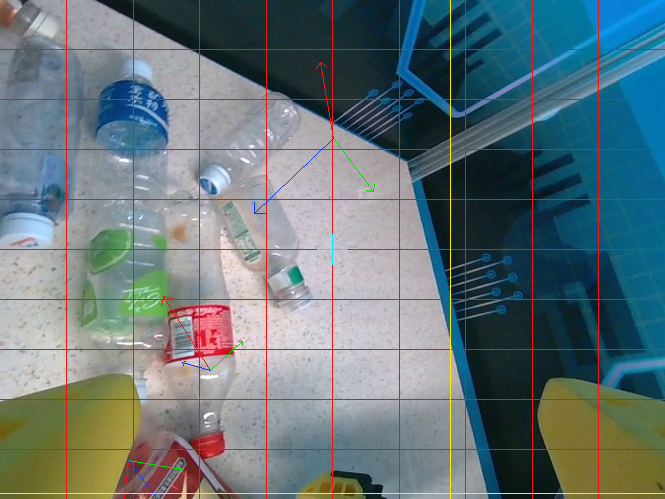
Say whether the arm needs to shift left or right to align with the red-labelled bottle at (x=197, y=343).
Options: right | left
left
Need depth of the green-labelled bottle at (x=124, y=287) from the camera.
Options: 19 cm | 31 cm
31 cm
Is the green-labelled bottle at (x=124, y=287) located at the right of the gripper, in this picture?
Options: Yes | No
No
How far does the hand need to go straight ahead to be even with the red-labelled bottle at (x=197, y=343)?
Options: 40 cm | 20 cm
20 cm
